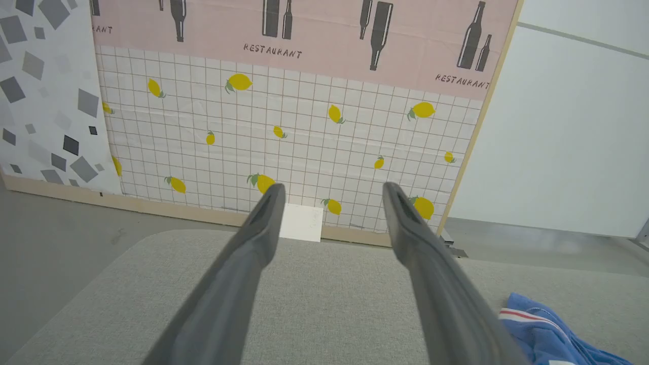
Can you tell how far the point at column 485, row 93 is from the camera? Roughly 77 cm.
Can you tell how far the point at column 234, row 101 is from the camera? Roughly 79 cm.
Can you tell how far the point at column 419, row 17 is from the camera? Roughly 69 cm.
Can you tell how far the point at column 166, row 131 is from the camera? Roughly 84 cm.
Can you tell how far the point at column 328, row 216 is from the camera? Roughly 95 cm.
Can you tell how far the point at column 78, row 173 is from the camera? Roughly 91 cm.
